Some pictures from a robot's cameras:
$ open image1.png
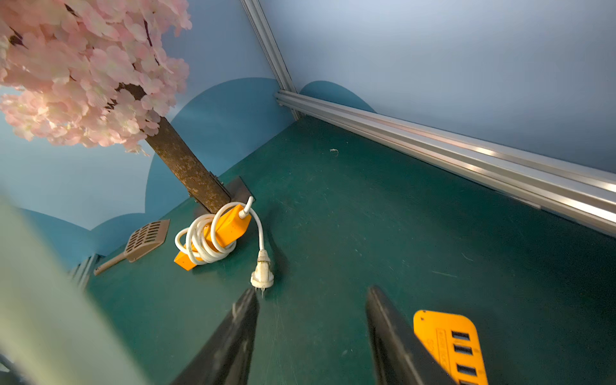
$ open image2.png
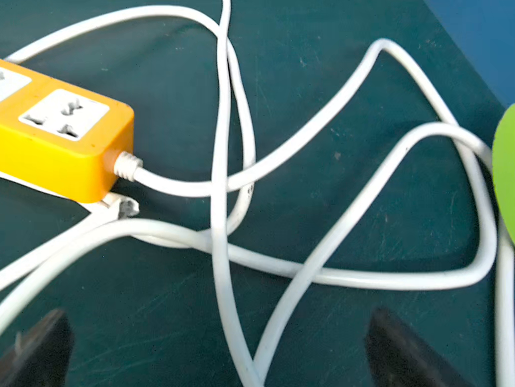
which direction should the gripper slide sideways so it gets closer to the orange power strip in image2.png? left
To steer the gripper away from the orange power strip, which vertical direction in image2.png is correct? down
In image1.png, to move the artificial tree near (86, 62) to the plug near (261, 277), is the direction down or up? down
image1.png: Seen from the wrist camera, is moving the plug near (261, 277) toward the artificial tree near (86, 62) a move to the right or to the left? left
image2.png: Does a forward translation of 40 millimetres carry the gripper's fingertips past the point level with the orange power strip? No
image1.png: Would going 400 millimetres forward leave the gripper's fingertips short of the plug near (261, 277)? No
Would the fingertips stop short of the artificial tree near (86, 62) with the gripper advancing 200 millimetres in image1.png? Yes
